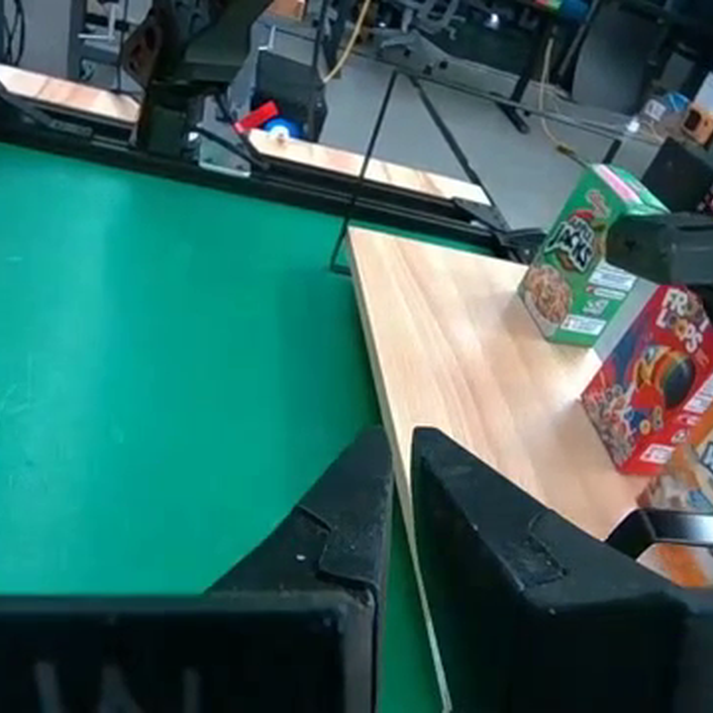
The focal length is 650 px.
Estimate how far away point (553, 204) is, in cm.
332.0
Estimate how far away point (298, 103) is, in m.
1.89
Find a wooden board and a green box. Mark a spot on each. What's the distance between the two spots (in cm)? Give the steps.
Wooden board: pixel (476, 379), depth ≈ 44.3 cm
Green box: pixel (573, 290), depth ≈ 48.0 cm
Difference in the image plane ≈ 10.2 cm
Depth difference = 48.0 − 44.3 = 3.7 cm
Total distance = √(difference in the image plane² + depth difference²) = √(10.2² + 3.7²) = 10.9 cm
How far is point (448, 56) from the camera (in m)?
4.42
